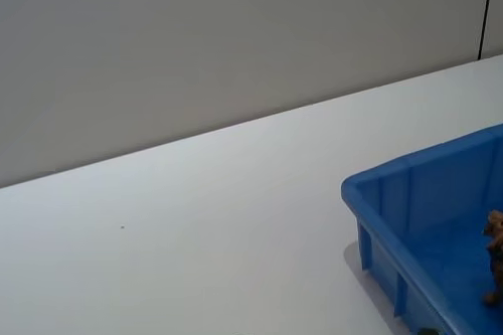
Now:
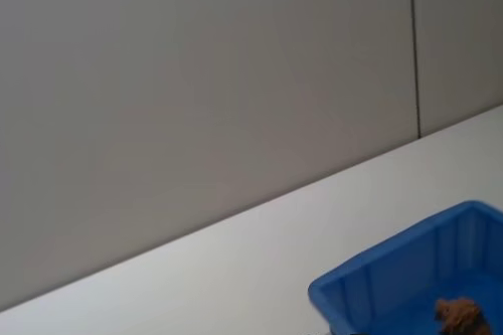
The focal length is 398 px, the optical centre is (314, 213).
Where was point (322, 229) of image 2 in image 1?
[359, 141]
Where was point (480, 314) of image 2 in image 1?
out of view
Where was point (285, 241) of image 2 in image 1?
[317, 148]
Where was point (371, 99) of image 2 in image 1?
[433, 3]
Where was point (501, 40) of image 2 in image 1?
out of view
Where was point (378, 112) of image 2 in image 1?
[438, 21]
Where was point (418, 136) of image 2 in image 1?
[479, 57]
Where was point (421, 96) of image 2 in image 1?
[489, 8]
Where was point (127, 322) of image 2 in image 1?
[144, 208]
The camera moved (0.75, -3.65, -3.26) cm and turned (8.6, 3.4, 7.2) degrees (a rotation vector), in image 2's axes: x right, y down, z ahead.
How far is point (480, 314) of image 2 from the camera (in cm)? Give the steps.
In image 1: out of view, so can't triangulate
Estimated depth ≈ 25.0 cm
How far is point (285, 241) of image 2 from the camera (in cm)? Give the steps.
In image 1: (317, 148)
Lens distortion: small
With the camera's turn undone = (317, 148) rotated by (-8.6, -3.4, -7.2) degrees = (289, 210)
Parallax in y = 210 - 241 = -31 px
Pixels from centre = 210 - 213 = -3 px
Depth = (focal length × move down - pixels from centre × move ahead) / parallax = (398 × (-3.65) - (-3) × (-3.26)) / (-31) = (-1452.7 - 9.78) / (-31) = -1462.48 / (-31) = 47.2 cm
